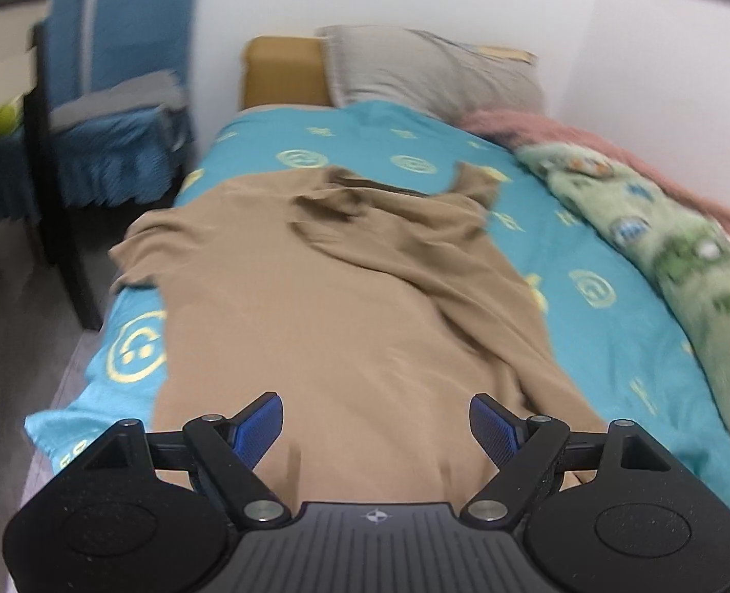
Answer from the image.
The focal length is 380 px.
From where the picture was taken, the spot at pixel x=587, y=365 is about 337 mm away.
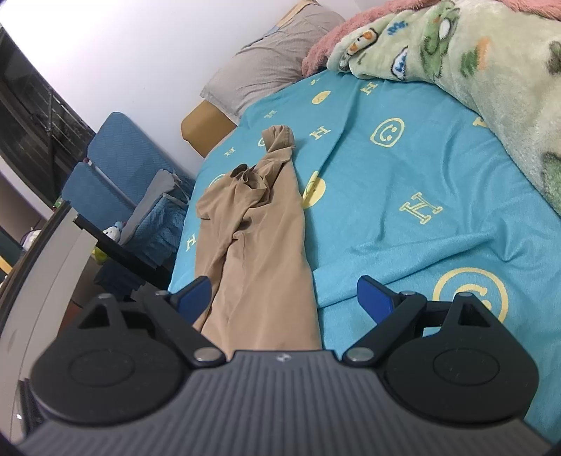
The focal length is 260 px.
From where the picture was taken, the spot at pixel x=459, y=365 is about 46 mm away.
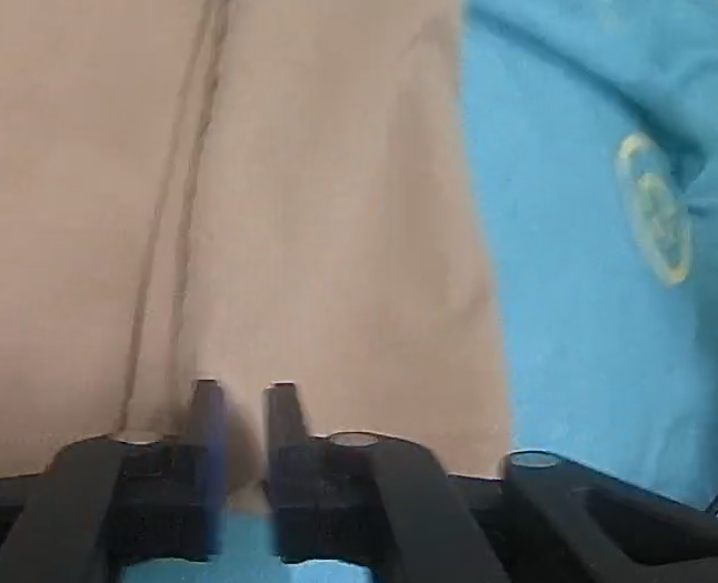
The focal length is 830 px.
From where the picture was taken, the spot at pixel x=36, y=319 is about 189 mm away.
